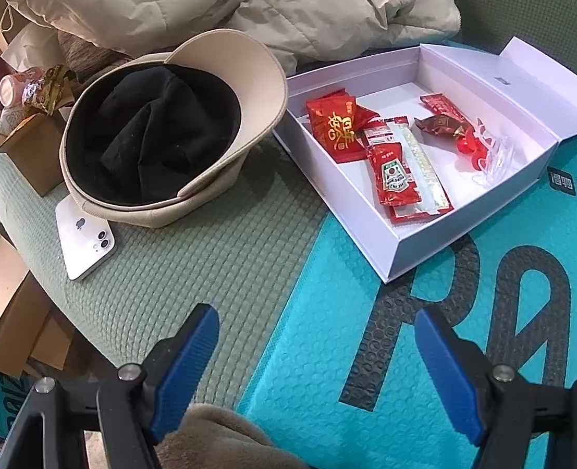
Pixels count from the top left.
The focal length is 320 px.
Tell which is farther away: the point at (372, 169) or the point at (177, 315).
the point at (372, 169)
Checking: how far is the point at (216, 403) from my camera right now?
210 mm
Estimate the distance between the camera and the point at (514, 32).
397 mm
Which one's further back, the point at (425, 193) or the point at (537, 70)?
the point at (537, 70)
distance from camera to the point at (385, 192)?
261 mm
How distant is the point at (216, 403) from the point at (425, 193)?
242 mm
